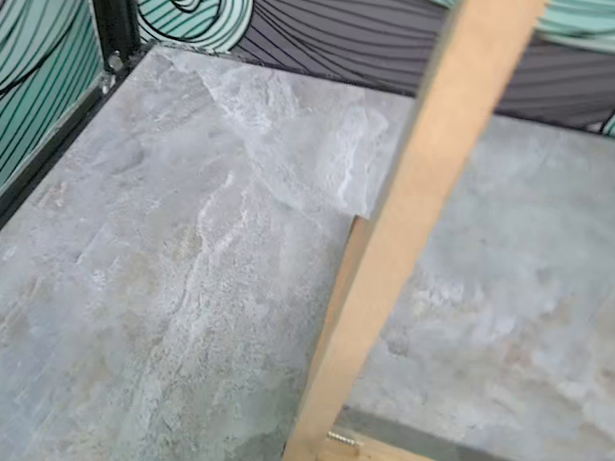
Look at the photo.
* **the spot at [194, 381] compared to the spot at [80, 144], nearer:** the spot at [194, 381]
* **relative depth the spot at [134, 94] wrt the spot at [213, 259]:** 3.9 inches
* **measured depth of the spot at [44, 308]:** 11.8 inches
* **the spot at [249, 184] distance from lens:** 14.8 inches
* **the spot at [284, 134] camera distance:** 16.4 inches
